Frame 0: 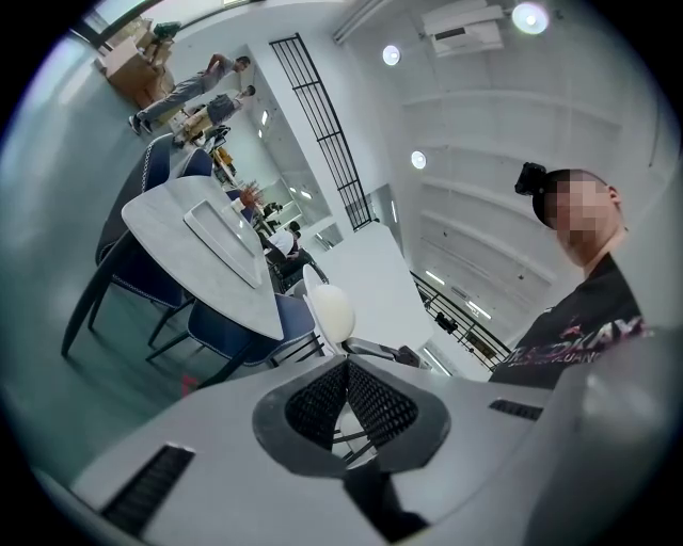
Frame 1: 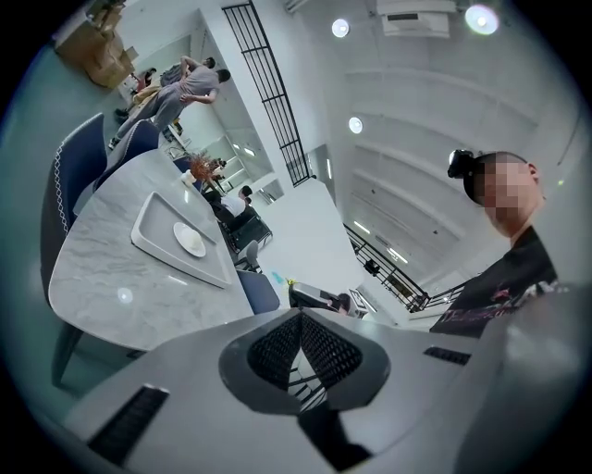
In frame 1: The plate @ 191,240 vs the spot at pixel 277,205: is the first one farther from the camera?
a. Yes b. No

b.

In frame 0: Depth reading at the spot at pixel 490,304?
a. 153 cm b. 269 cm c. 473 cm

c.

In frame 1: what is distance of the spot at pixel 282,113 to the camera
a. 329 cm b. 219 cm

a.

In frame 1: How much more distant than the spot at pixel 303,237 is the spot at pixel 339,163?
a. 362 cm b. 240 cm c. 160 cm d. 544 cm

c.

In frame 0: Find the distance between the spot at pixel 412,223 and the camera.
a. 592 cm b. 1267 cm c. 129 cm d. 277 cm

a.

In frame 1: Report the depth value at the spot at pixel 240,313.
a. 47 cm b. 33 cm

a.

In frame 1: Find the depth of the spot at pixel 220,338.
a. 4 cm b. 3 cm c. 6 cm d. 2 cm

c.

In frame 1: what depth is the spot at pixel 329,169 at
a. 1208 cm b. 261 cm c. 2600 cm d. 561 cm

d.

